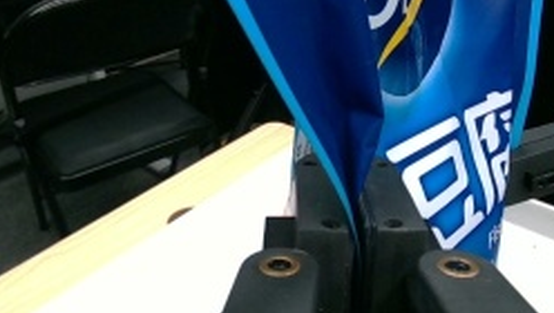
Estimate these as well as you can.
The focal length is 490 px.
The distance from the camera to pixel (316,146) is 3 inches.
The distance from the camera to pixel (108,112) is 49 inches.
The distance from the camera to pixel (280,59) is 3 inches.
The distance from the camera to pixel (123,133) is 46 inches.
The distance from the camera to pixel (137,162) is 45 inches.
